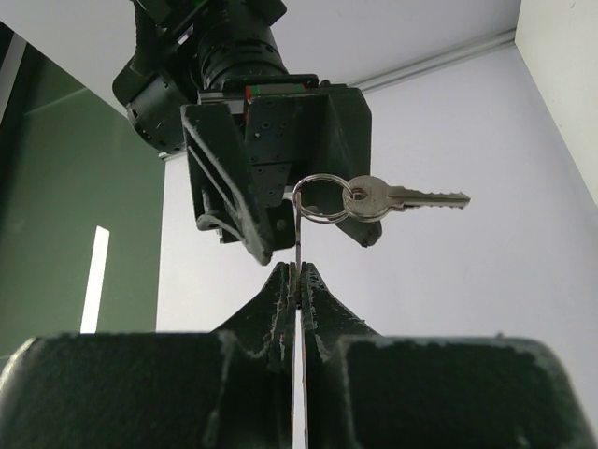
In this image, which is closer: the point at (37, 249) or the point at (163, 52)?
the point at (163, 52)

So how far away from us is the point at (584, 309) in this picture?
about 580 mm

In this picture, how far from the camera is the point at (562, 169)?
about 665 mm

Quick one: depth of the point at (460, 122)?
about 783 mm

